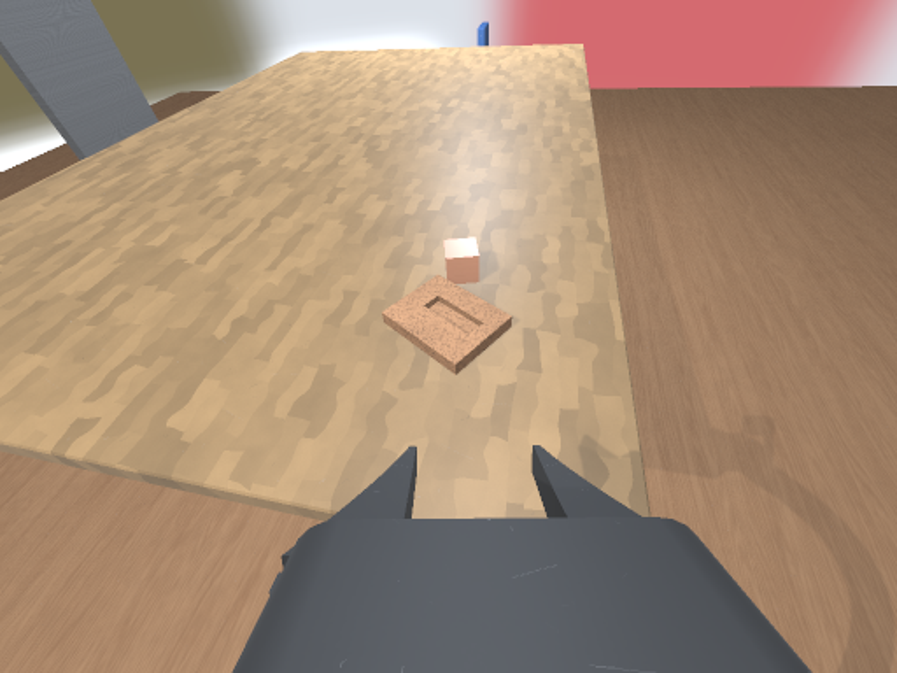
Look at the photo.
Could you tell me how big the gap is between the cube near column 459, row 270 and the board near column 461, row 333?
0.6 centimeters.
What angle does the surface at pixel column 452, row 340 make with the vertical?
89°.
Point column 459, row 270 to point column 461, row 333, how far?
10.0 centimeters.
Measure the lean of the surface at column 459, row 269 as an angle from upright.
0°.
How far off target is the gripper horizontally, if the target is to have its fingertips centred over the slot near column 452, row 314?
22.9 centimeters.
